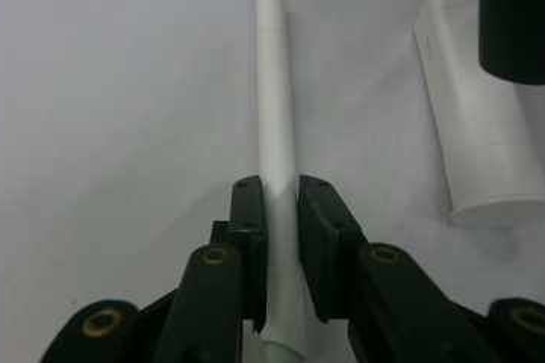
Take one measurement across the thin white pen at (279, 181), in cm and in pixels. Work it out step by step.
Physical span ≈ 1.1 cm
Opposite edges: (263, 181), (297, 181)
Apparent span = 297 - 263 = 34 px
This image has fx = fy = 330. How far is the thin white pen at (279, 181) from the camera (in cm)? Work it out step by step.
Depth = focal length * physical span / apparent span = 330 * 1.1 / 34 = 10.7 cm
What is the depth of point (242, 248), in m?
0.07
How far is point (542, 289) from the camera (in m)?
0.11
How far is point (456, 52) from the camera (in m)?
0.12
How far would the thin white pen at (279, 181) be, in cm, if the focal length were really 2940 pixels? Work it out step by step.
Depth = focal length * physical span / apparent span = 2940 * 1.1 / 34 = 95.1 cm
